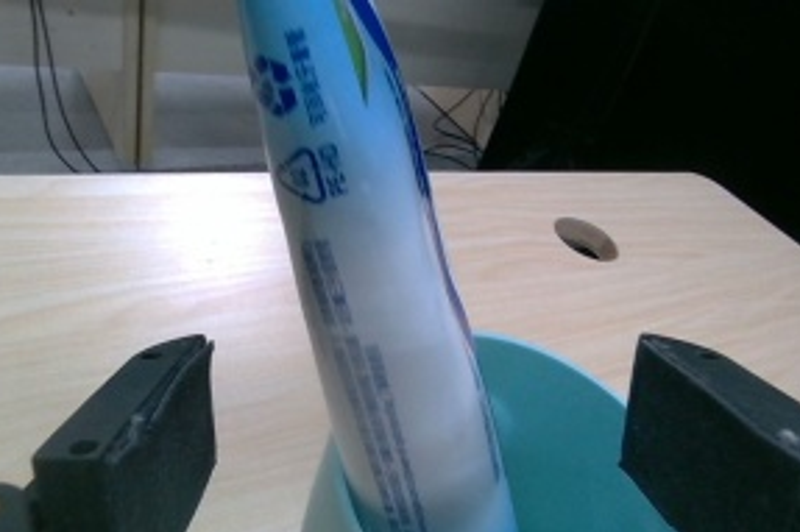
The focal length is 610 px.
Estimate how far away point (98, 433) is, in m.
0.07
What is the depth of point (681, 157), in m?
1.27
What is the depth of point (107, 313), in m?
0.26
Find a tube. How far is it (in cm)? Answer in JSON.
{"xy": [383, 307], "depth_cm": 8.9}
